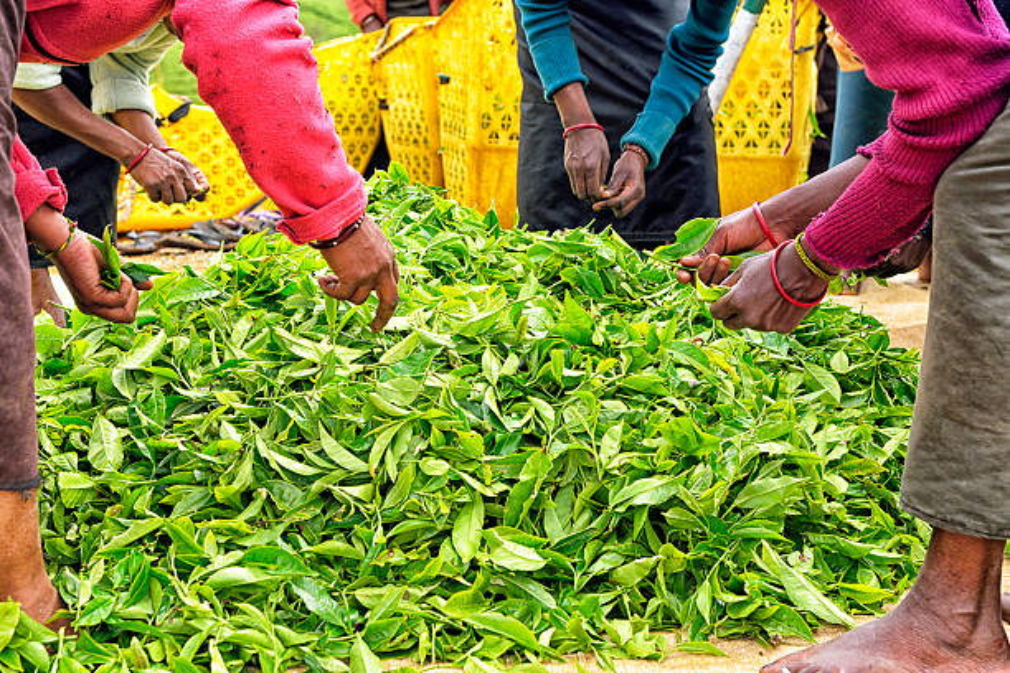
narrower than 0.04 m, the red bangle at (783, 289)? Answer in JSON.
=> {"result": false}
